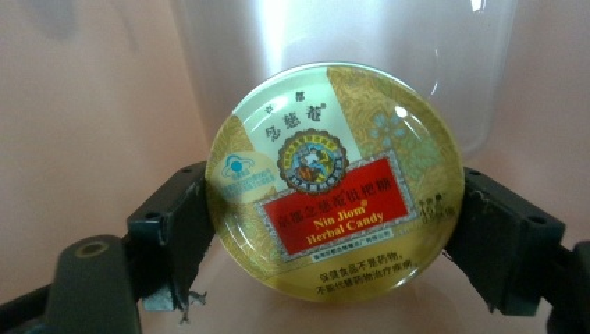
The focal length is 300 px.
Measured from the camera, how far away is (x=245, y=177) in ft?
0.272

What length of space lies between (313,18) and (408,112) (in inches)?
3.19

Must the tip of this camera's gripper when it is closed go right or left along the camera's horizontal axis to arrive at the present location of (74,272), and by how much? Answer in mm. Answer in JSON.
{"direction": "left", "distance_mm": 51}

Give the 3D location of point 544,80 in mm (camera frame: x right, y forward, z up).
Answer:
(115, 138, 40)

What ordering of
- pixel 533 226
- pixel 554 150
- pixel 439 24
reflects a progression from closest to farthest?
pixel 533 226 → pixel 439 24 → pixel 554 150

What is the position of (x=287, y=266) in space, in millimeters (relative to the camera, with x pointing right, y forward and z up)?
(-2, 89, -29)

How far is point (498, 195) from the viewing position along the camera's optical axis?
77 millimetres

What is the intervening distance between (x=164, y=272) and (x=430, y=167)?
0.070 m

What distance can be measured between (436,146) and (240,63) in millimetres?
106

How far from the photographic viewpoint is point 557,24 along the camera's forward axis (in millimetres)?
127

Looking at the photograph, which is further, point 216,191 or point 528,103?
point 528,103

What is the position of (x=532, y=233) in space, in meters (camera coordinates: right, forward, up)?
(0.052, 0.065, -0.014)

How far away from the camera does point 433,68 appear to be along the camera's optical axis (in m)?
0.140

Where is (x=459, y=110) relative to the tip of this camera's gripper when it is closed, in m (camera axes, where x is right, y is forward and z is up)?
(0.072, 0.036, 0.034)

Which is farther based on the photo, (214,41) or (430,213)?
(214,41)

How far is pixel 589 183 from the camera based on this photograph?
0.159 metres

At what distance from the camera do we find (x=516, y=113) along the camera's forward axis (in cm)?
14.6

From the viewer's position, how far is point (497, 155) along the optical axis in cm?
15.8

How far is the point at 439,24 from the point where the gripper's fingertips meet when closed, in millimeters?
89

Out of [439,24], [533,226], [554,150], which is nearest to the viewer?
[533,226]

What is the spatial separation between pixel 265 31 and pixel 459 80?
0.094 meters

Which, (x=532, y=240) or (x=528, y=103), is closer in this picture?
(x=532, y=240)

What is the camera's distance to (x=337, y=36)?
13.7cm

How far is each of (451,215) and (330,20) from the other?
9.7cm

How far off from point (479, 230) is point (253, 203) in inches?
2.39

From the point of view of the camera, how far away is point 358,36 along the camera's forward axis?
5.33 inches

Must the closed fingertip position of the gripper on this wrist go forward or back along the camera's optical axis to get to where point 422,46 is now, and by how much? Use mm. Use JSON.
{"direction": "forward", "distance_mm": 23}
